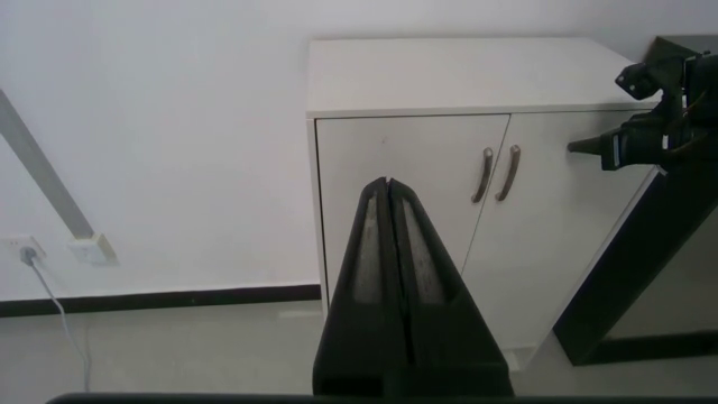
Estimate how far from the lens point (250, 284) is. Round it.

114 centimeters

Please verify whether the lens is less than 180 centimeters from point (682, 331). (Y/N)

Y

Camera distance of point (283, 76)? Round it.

73 centimeters

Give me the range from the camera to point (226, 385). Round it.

101 centimeters

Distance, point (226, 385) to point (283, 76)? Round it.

83 centimeters

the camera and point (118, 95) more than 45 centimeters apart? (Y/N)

Y

